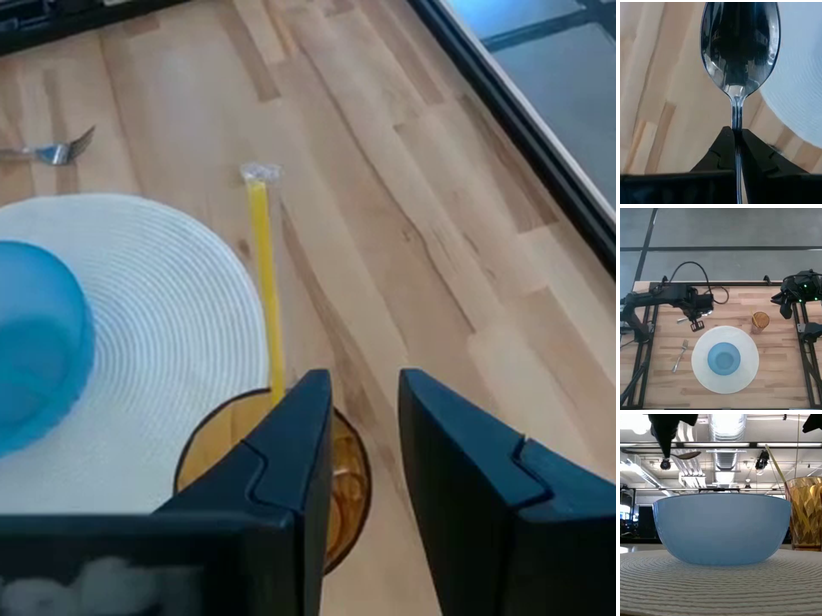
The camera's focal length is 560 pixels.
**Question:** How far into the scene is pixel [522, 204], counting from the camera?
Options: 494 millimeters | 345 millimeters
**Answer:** 494 millimeters

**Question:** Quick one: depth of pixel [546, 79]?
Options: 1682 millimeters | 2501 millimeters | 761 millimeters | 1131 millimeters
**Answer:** 1682 millimeters

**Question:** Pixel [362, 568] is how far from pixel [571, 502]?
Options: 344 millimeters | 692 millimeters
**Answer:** 344 millimeters

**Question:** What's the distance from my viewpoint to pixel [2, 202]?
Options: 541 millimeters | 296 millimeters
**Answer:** 541 millimeters

